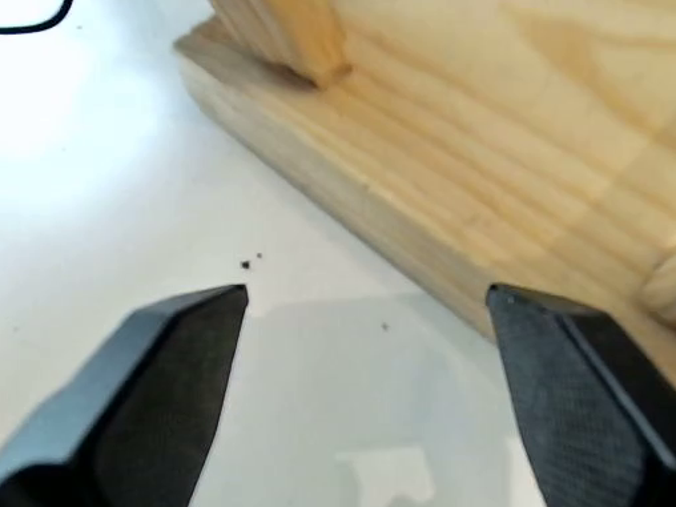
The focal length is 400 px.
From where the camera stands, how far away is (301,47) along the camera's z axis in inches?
5.87

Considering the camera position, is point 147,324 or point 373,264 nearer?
point 147,324

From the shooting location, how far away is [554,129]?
14.2 centimetres

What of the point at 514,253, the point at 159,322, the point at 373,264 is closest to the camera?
the point at 159,322

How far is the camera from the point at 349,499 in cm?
11.1

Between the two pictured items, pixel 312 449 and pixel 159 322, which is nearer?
pixel 159 322

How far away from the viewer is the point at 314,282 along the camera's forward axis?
0.151 m

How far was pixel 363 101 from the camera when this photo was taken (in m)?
0.158

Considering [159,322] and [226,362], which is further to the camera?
[226,362]

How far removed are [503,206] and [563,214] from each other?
0.018 meters

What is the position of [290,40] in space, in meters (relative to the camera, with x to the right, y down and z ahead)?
(-0.016, -0.074, 0.148)

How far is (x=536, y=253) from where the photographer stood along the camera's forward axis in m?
0.117

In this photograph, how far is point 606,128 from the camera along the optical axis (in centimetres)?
14.0

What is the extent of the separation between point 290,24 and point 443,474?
152mm

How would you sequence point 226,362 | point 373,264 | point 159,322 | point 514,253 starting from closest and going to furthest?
point 159,322 → point 226,362 → point 514,253 → point 373,264

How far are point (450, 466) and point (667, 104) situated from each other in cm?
14.5

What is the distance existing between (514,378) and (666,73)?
0.142 m

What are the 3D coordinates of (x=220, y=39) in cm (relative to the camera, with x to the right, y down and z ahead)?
(-5.1, -9.3, 18.6)

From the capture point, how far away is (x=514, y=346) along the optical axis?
0.084m

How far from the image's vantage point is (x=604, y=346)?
0.199ft

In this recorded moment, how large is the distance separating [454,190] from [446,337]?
4.9cm

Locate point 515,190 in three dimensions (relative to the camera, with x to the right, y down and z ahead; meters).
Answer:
(0.057, -0.020, 0.129)

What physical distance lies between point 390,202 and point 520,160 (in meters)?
0.047
